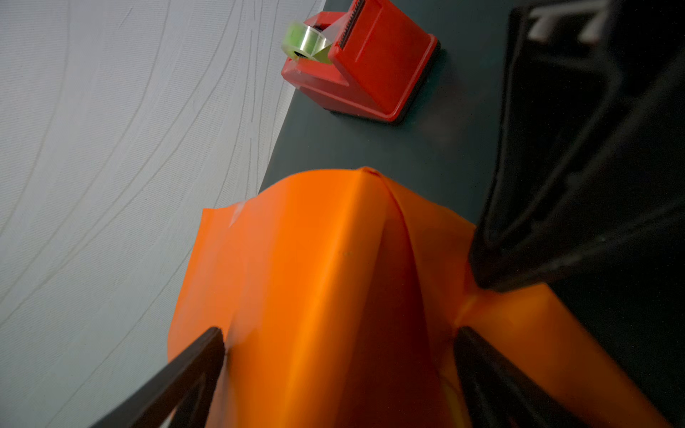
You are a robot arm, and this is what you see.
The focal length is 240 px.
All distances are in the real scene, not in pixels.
**From pixel (234, 278), how far is pixel (467, 119)?**
Roughly 144 millimetres.

**Check which of pixel (485, 71) and pixel (376, 111) is farther from the camera.**
Pixel (376, 111) is farther.

**How distant is pixel (79, 18) from pixel (156, 295)?**
I get 375 millimetres.

**Give the depth of pixel (79, 18) relative to the camera.**
I'd estimate 319 millimetres.

**Is pixel (467, 119) or is pixel (242, 330) the farther one from the camera?**
Pixel (467, 119) is the farther one.

**From this vantage point, how far off is pixel (156, 295)?**
Approximately 371 millimetres.

**how far between pixel (376, 111) and pixel (242, 330)**
Roughly 156 millimetres.

**What depth would a depth sensor at the camera report for pixel (234, 278)?**
I'd say 120 millimetres.

